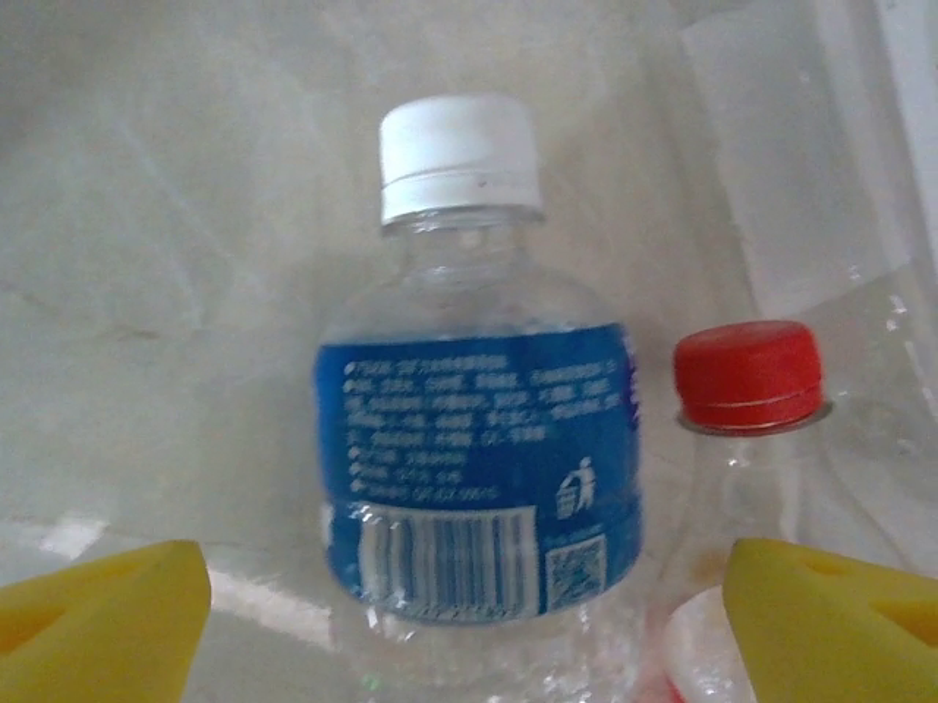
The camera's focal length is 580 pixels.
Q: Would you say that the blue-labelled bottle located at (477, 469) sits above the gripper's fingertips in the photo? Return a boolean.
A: true
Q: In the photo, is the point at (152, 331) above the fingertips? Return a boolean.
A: true
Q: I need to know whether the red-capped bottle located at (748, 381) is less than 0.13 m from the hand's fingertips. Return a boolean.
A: true
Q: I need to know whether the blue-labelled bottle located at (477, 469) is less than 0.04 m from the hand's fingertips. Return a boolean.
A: true
